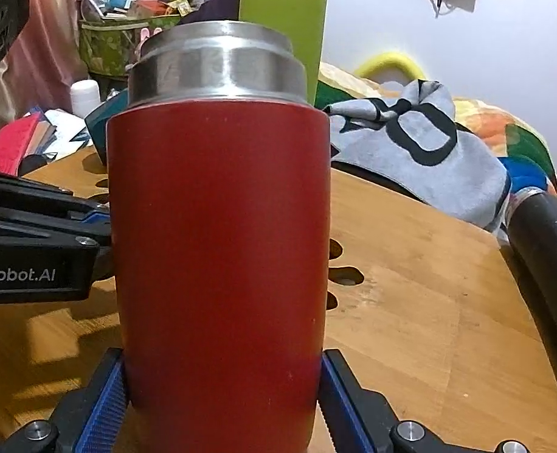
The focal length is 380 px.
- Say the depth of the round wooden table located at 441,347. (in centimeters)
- 18.8 cm.
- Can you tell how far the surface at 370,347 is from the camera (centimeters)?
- 18.2 cm.
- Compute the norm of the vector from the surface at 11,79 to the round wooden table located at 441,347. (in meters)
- 1.941 m.
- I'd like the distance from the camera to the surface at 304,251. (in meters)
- 0.092 m.
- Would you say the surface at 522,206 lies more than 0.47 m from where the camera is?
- No.
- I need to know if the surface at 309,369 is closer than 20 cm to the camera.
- Yes.
